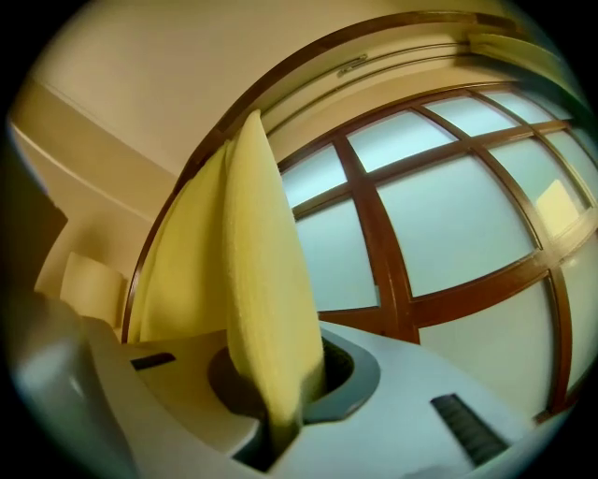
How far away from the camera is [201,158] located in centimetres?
62.7

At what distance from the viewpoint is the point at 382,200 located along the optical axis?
25.0 centimetres

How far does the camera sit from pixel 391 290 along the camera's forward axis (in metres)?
0.182

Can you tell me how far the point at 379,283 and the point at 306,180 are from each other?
374mm

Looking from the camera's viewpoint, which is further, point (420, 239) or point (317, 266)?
point (317, 266)

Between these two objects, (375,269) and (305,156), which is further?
(305,156)

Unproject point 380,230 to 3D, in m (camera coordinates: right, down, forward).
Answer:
(0.142, -0.020, 0.228)

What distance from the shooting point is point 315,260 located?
0.296m

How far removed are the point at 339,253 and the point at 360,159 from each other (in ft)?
0.852

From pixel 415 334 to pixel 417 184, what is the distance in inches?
10.27

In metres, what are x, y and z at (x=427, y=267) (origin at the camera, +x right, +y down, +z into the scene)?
(0.192, 0.037, 0.167)

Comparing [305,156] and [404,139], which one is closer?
[404,139]

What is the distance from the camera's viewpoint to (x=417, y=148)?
9.30 inches

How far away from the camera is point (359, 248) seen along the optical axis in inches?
9.78

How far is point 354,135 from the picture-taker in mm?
382

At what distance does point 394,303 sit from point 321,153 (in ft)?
1.616

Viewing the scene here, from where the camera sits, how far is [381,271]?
20.2cm
